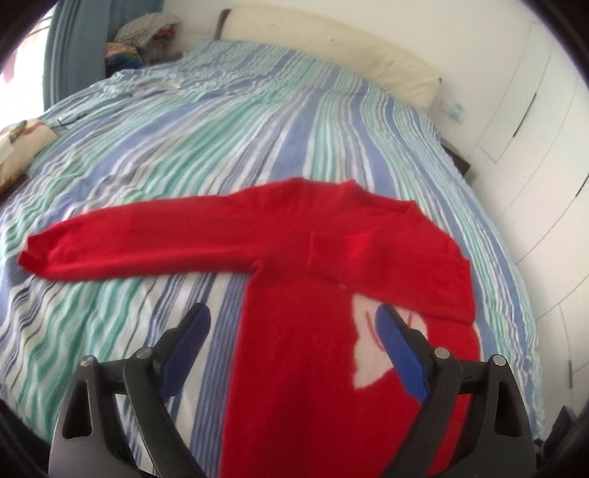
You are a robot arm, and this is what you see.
Prompt: Checking: how far is the spot at pixel (x=453, y=141) from my camera right now? Give it in cm.
Response: 146.5

Prompt: The spot at pixel (x=402, y=127) — depth? Give it in cm.
Response: 95.9

Prompt: How far is the spot at pixel (x=453, y=141) to the spot at pixel (x=195, y=78)? Give it in cm.
Response: 197.9

Prompt: How far into the scene is the spot at pixel (x=185, y=270), counting from the camera? Give it in cm.
Response: 20.9

